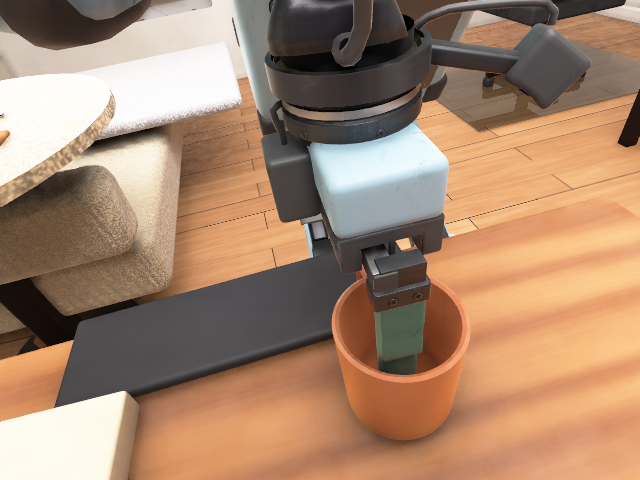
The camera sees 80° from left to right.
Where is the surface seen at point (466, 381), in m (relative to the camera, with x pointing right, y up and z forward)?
(0.102, -0.098, 0.265)

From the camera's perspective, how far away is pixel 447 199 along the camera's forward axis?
5.357 feet

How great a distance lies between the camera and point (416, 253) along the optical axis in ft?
0.518

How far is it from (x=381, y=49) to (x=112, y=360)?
0.982 ft

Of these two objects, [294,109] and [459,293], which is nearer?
[294,109]

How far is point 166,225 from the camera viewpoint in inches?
50.68

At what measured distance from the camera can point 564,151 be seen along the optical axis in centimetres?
178.3

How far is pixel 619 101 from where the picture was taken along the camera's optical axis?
6.776 feet

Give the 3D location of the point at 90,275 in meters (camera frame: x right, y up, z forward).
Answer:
(-0.651, -0.101, 1.084)

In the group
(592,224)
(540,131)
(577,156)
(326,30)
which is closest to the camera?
(326,30)

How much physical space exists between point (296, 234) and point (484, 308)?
1.309 metres

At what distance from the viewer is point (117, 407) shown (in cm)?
25.9

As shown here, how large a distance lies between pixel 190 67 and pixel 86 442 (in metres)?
2.041

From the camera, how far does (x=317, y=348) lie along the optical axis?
0.301 metres

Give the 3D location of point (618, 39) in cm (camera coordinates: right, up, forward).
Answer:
(213.8, 143.6, 273.8)

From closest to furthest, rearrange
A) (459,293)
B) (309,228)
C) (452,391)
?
(452,391) → (459,293) → (309,228)

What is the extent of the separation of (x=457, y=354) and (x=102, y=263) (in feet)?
3.648

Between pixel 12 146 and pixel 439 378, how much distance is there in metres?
0.870

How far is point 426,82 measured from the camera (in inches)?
25.88

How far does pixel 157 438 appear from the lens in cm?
26.4

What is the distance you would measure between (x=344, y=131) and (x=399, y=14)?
44 millimetres

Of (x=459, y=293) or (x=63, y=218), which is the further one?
(x=63, y=218)

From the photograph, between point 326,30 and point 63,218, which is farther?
point 63,218
